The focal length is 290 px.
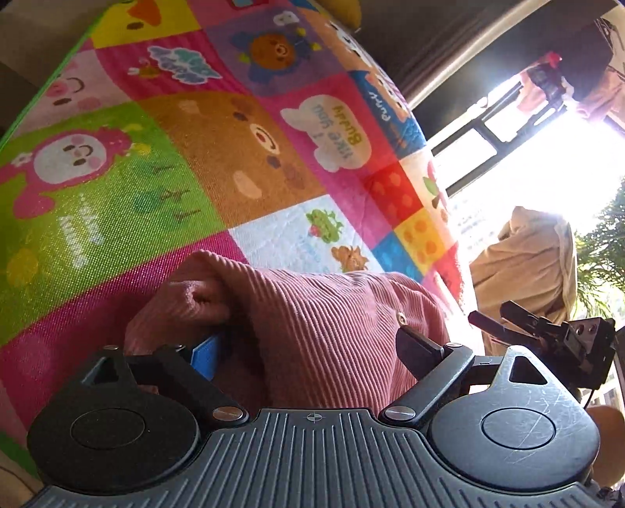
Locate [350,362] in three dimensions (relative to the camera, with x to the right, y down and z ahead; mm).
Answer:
(17, 45, 123)

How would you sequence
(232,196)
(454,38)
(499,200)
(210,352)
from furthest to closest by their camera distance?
(499,200), (454,38), (232,196), (210,352)

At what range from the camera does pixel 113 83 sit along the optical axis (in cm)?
24.7

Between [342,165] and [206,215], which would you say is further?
[342,165]

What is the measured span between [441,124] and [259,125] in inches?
41.82

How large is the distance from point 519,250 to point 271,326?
40.92 inches

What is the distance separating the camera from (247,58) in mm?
406

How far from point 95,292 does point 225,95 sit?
309 millimetres

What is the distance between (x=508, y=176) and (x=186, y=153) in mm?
2877

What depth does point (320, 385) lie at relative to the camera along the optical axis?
0.11 meters

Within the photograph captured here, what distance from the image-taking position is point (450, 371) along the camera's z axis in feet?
0.27

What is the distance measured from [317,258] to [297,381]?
0.19 meters

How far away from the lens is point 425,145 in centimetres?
57.2

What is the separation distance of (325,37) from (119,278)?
55.4 cm

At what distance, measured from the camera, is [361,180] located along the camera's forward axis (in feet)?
1.53

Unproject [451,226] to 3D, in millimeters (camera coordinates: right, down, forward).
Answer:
(278, -65, 537)

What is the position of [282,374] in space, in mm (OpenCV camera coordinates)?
(-13, 49, 118)

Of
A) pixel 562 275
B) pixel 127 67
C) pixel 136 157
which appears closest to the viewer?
pixel 136 157

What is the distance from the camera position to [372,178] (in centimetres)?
47.7

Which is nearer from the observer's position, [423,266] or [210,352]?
[210,352]

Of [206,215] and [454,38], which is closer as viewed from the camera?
[206,215]

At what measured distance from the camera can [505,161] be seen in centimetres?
226.0

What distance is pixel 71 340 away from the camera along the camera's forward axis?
0.11 meters
